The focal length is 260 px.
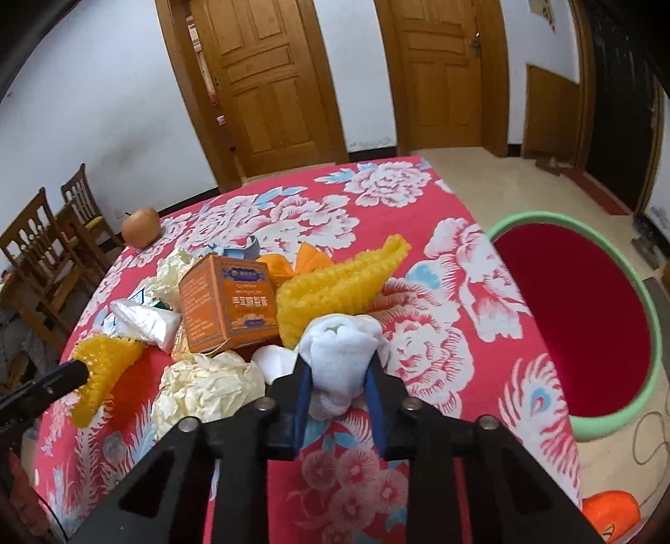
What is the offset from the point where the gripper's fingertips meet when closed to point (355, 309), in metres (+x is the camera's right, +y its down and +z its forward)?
(0.009, -0.027, 0.007)

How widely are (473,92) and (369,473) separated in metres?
2.40

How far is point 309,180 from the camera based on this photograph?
343mm

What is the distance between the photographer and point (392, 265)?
13.6 cm

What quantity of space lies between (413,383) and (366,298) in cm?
5.6

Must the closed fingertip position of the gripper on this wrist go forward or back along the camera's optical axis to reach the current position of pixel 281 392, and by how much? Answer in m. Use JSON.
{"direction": "back", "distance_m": 0.042}

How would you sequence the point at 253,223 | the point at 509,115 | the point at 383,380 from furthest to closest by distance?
the point at 509,115 > the point at 253,223 > the point at 383,380

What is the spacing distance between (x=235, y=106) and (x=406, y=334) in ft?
7.01

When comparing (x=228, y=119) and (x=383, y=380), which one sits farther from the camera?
(x=228, y=119)

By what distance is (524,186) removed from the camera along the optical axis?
1.24 meters

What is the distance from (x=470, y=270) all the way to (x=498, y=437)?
0.15m

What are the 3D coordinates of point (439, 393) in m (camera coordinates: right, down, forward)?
(0.057, 0.057, 0.126)

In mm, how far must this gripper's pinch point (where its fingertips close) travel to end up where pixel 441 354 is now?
63

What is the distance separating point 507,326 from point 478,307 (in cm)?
2.5

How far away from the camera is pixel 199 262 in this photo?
13.1cm

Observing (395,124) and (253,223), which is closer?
(253,223)

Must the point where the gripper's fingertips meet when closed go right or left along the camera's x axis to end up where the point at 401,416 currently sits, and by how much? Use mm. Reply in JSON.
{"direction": "right", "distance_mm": 20}

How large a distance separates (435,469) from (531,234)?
29.5cm

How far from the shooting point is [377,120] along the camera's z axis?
56.36 inches

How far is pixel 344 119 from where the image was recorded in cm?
141.7

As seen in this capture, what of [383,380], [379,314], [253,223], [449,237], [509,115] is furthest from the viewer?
[509,115]

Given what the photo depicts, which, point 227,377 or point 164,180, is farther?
point 164,180

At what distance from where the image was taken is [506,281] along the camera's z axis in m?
0.17

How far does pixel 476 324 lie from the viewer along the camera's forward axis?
149 mm

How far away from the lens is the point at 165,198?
65.67 inches

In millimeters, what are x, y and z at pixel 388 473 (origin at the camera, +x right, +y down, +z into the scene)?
(26, 91, 103)

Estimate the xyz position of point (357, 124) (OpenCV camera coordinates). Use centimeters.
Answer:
(14.5, -111.1, 144.8)
